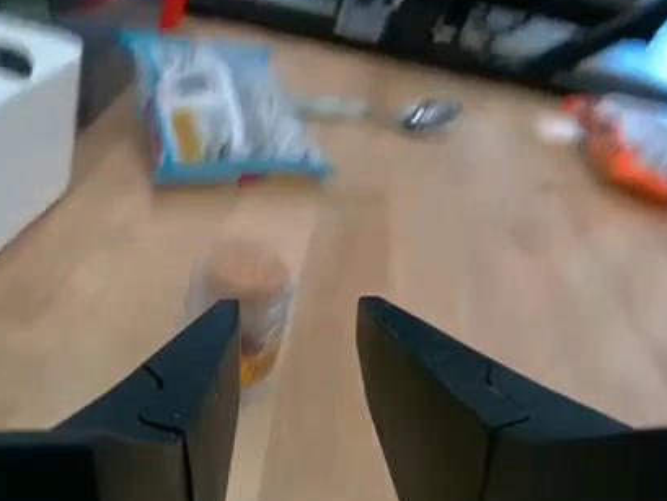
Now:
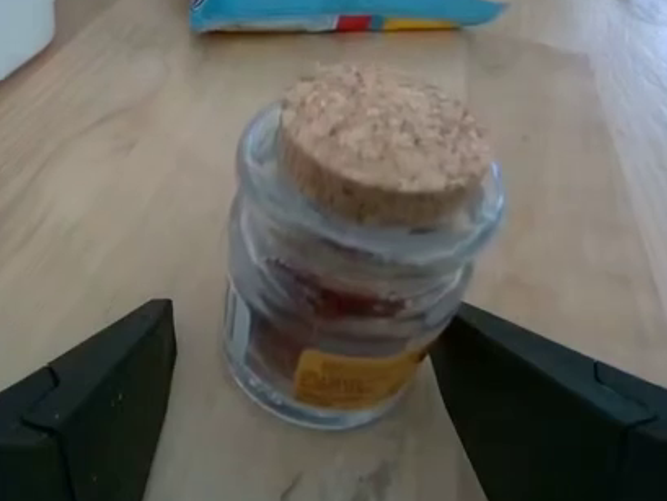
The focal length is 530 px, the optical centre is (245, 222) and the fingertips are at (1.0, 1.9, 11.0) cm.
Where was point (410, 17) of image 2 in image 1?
[283, 173]
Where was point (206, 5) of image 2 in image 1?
[161, 171]
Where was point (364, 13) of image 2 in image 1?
[255, 173]
